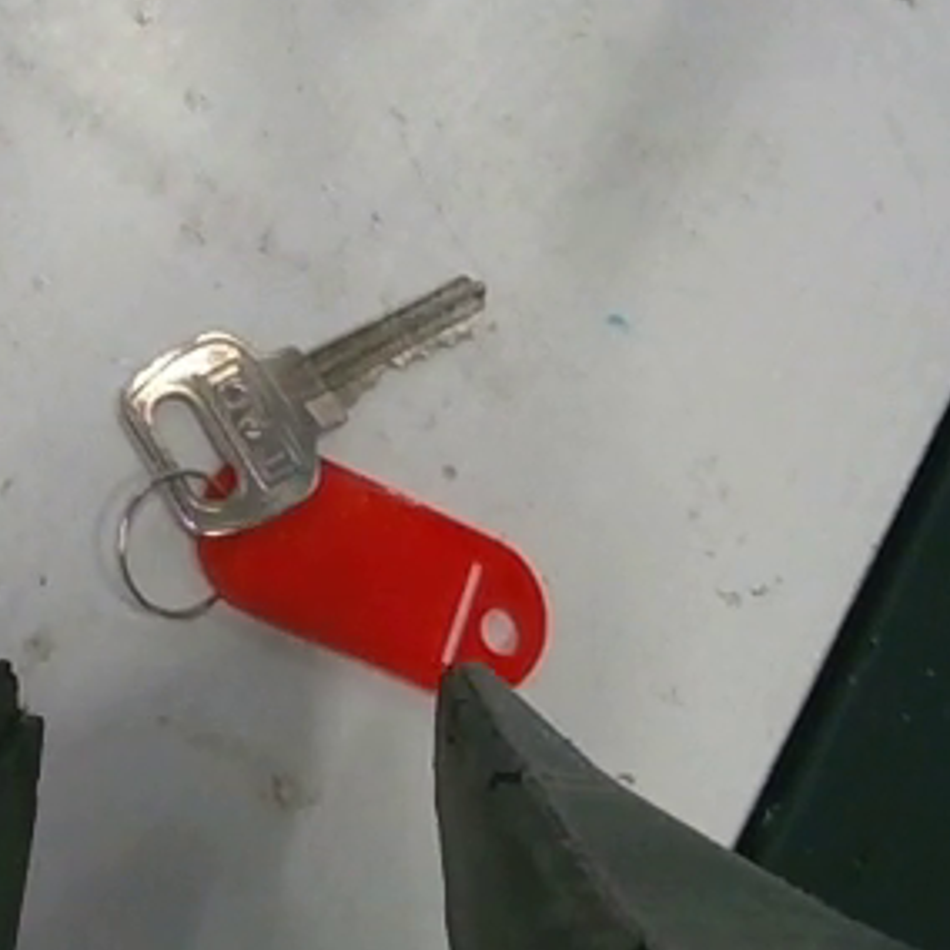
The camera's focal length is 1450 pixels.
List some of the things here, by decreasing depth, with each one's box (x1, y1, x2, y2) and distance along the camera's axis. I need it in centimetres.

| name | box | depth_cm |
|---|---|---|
| red key tag | [194, 462, 549, 689] | 18.5 |
| silver key | [120, 278, 485, 535] | 18.4 |

